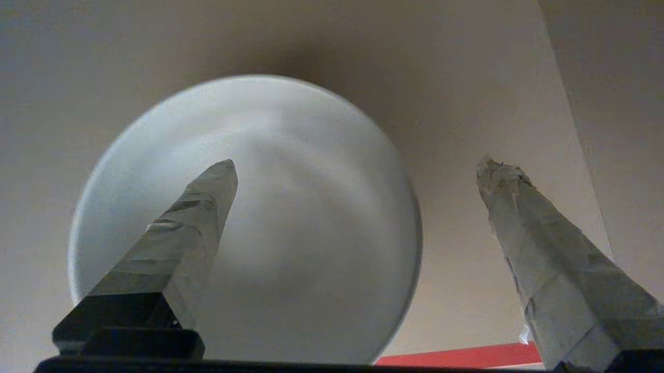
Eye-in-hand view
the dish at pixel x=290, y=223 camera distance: 16.1 centimetres
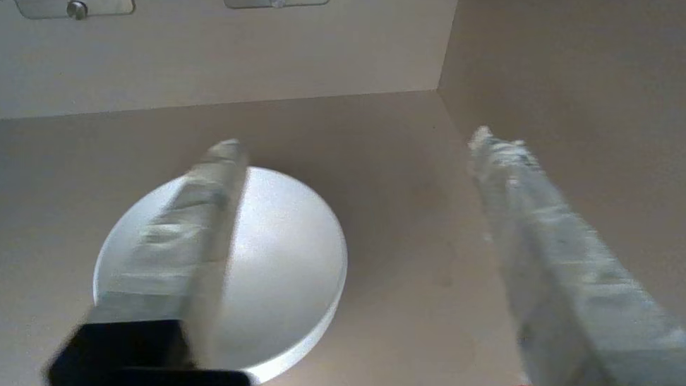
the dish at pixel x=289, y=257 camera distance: 26.1 centimetres
